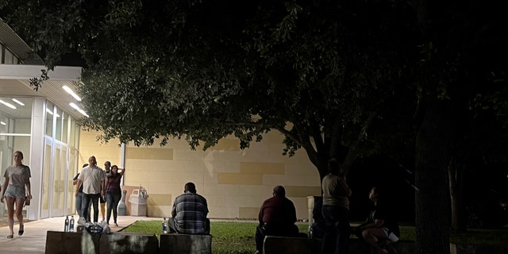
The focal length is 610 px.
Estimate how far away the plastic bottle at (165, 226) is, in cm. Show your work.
Edge pixels: (165, 217), (164, 233)
Real span: about 26.9 cm
Apparent span = sqrt((165 - 164)^2 + (233 - 217)^2) = 16 px
Distance = focal length * real span / apparent span = 610 * 26.9 / 16 = 1025.6 cm
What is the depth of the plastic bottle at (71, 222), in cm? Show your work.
Edge pixels: (72, 215), (71, 231)
Real span: about 26.7 cm
Apparent span = sqrt((72 - 71)^2 + (231 - 215)^2) = 16 px
Distance = focal length * real span / apparent span = 610 * 26.7 / 16 = 1017.9 cm
